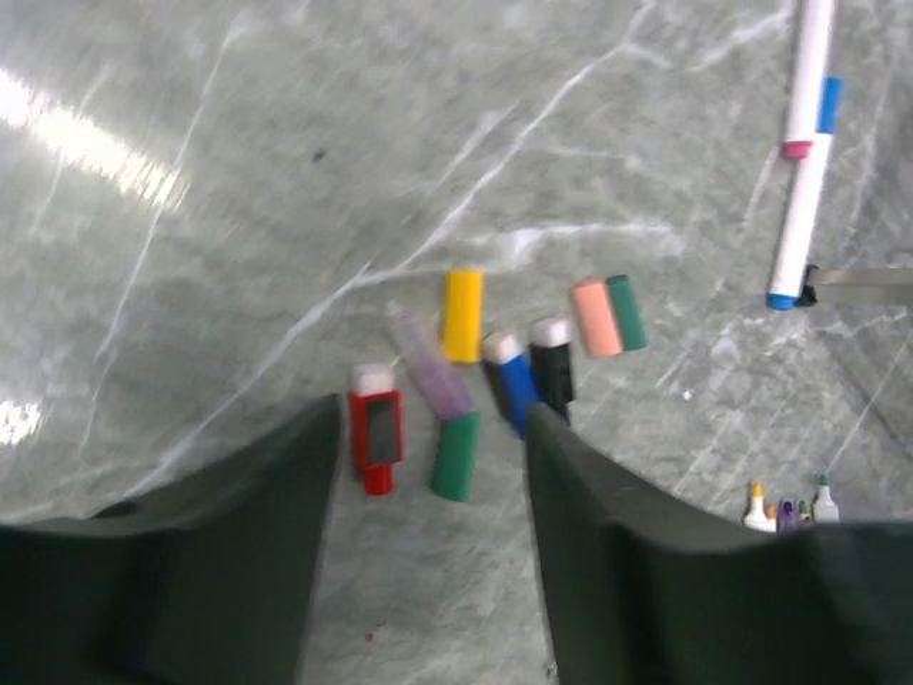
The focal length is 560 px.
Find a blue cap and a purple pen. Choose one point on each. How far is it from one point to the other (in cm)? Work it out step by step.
Blue cap: pixel (832, 93), depth ≈ 28.3 cm
Purple pen: pixel (445, 391), depth ≈ 18.8 cm
Difference across the image ≈ 24.4 cm
Depth difference = 28.3 − 18.8 = 9.5 cm
Total distance = √(difference across the image² + depth difference²) = √(24.4² + 9.5²) = 26.2 cm
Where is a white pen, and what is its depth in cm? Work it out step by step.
Pixel: (788, 277)
Edge pixels: (781, 309), (832, 79)
Size in pixels = √((832 − 781)² + (309 − 79)²) = 236 px
Physical size ≈ 12.0 cm
Distance from the camera = focal length × physical size ÷ size in pixels = 560 × 12.0 ÷ 236 = 28.5 cm
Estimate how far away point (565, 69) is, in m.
0.206
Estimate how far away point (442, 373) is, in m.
0.186
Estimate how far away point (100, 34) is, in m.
0.133
